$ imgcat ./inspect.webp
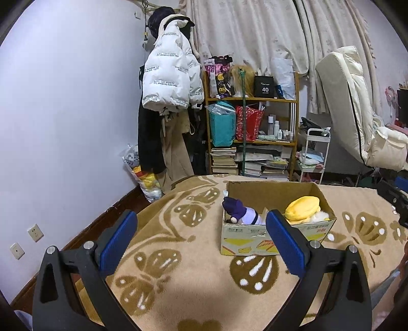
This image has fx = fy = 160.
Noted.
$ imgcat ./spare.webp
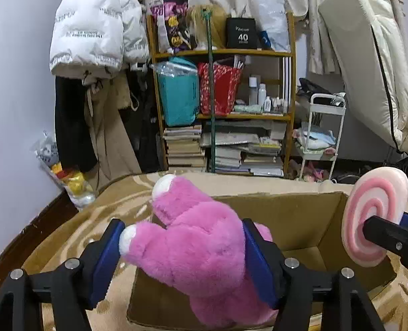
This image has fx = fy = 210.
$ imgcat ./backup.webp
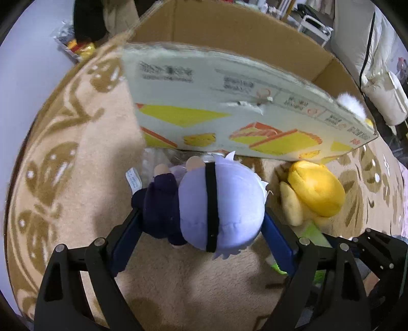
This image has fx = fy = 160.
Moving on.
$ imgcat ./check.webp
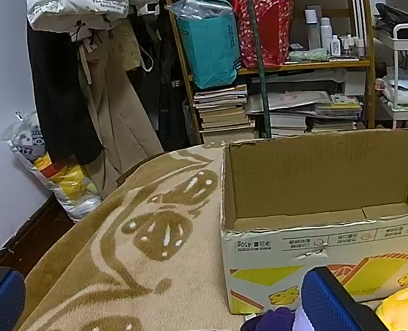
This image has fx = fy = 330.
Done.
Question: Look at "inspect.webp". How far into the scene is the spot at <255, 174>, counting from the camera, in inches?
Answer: 48

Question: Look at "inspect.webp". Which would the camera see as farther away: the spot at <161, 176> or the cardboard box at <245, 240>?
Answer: spot at <161, 176>

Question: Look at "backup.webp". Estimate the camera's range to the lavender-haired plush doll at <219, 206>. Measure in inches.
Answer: 3

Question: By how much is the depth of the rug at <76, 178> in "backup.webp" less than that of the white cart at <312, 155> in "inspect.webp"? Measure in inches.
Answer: 33

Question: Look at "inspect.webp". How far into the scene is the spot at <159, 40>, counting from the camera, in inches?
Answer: 30

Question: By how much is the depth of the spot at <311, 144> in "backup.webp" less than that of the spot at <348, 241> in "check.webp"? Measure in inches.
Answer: 4

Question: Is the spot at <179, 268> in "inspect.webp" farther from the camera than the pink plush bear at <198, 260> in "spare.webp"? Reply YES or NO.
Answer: YES

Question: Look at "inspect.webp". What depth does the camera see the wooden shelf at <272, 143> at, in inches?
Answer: 43

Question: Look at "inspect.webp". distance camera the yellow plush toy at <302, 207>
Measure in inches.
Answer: 11

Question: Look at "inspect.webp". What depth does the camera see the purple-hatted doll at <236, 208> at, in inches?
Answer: 11

